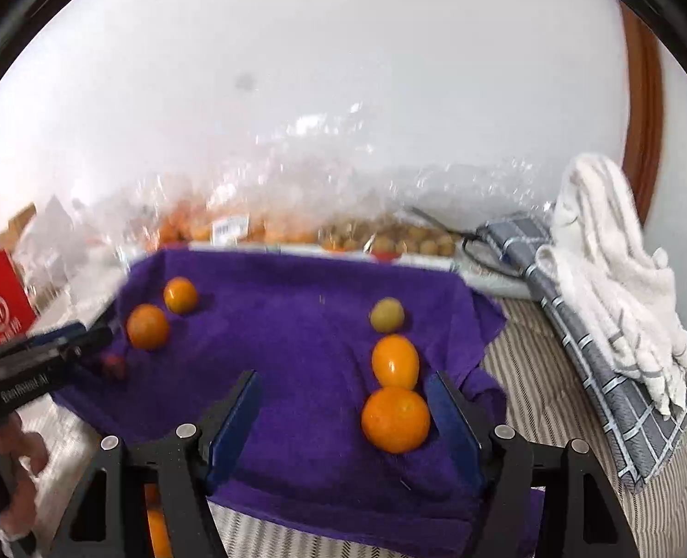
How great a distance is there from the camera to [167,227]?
322 millimetres

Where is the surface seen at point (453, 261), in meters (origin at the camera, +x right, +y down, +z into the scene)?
(0.112, -0.018, 0.273)

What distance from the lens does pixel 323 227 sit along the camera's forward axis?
1.048ft

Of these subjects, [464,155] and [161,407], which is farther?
[464,155]

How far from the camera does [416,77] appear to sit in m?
0.295

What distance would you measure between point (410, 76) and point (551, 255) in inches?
11.02

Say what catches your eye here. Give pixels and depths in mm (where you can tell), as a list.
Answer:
- oval orange fruit (395,361): 169 mm
- white towel (615,263)
- grey checked cloth (593,371)
- small greenish-yellow fruit (386,314): 212 mm

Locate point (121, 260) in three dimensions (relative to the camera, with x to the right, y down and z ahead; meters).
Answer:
(-0.308, -0.033, 0.305)

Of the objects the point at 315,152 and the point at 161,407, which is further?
the point at 315,152

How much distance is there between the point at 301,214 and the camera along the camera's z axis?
1.063 feet

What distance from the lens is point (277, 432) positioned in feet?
0.500

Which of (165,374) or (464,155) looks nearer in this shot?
(165,374)

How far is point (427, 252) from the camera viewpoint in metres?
0.306

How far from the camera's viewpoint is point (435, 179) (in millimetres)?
263

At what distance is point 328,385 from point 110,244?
15.29 inches

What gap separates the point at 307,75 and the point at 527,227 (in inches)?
13.11

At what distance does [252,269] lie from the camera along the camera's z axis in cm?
26.7

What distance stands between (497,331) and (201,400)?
24.2cm
